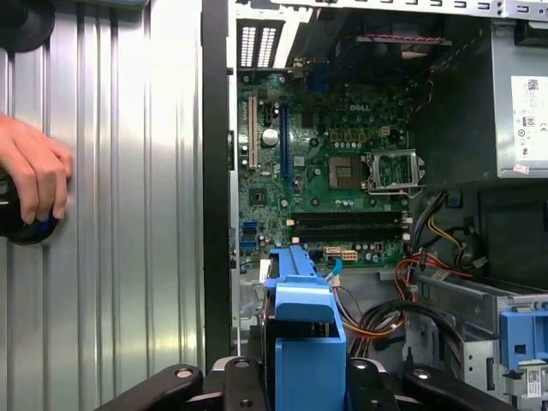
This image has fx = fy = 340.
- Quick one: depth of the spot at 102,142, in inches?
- approx. 16.3 in
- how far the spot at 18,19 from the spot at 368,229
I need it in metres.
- approx. 0.485 m
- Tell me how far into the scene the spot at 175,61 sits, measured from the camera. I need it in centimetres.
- approx. 42.7 cm
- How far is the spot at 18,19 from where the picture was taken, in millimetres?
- approx. 391 mm
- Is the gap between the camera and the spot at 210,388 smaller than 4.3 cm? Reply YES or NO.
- NO
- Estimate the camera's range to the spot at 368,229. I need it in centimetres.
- approx. 42.5 cm
